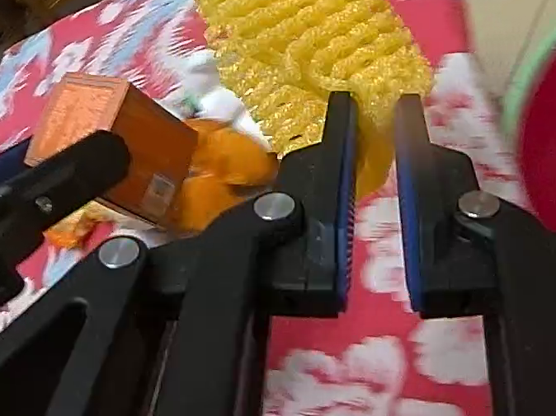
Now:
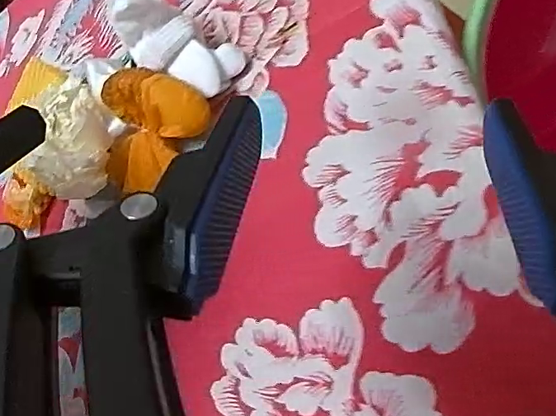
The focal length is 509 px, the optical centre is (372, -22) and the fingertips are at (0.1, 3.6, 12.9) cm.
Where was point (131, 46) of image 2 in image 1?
[200, 96]
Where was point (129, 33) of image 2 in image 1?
[200, 84]
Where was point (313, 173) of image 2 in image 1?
[365, 228]
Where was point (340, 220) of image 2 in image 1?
[389, 271]
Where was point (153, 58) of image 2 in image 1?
[224, 112]
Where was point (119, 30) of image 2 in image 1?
[186, 77]
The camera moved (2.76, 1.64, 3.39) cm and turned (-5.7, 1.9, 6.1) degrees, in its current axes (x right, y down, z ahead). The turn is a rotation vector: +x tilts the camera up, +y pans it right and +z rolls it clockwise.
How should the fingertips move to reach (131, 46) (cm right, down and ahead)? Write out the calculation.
Match in image 1: (200, 96)
Lens distortion: too large to triangulate
Depth by eye ≈ 26.4 cm
Right of the camera ≈ -13.7 cm
Down from the camera ≈ 3.8 cm
Offset = (right, down, depth) - fingertips = (-13.7, 3.8, 26.4) - (0.1, 3.6, 12.9) = (-13.8, 0.2, 13.5) cm
Would closing now pinch that exact spot? no
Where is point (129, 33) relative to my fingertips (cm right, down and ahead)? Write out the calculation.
Match in image 1: (200, 84)
Lens distortion: too large to triangulate
Depth by eye ≈ 26.0 cm
Right of the camera ≈ -13.6 cm
Down from the camera ≈ 3.0 cm
Offset = (right, down, depth) - fingertips = (-13.6, 3.0, 26.0) - (0.1, 3.6, 12.9) = (-13.7, -0.6, 13.1) cm
Would closing now pinch that exact spot? no
